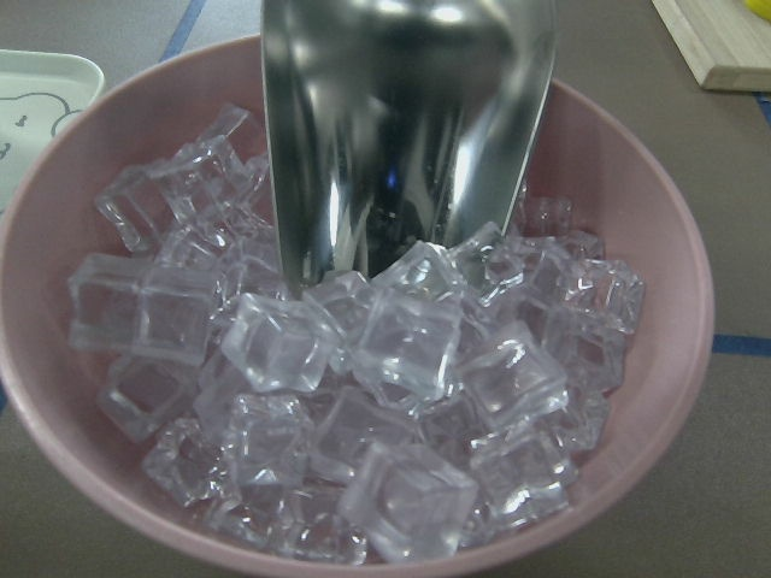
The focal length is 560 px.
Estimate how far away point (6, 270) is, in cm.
14.8
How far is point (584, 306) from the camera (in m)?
0.190
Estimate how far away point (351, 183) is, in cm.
18.8
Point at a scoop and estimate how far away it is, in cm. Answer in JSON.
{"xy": [405, 102], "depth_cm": 18.6}
